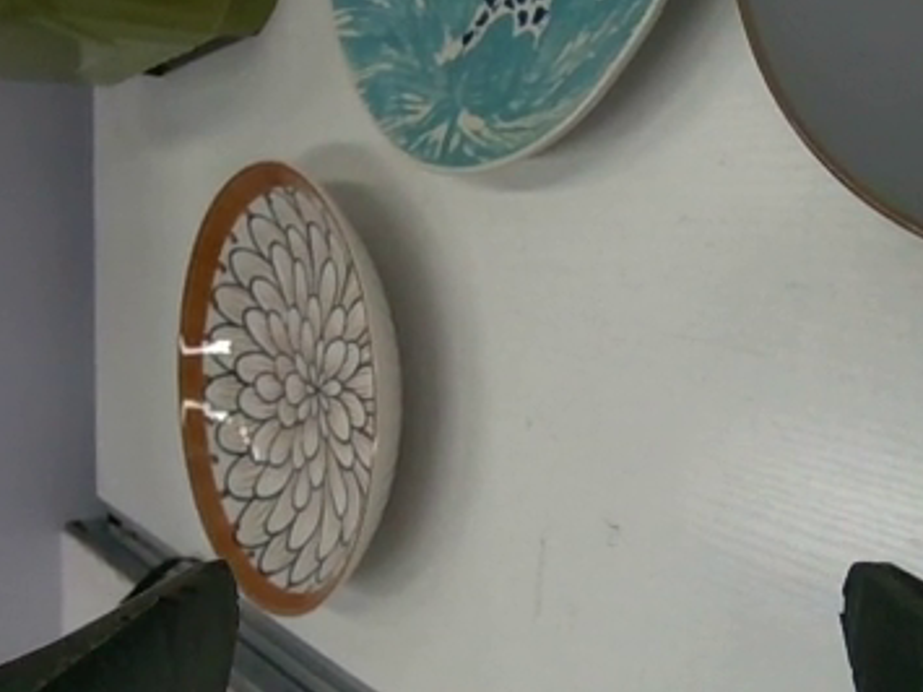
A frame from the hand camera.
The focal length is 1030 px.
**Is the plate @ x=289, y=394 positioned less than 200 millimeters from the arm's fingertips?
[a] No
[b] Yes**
[a] No

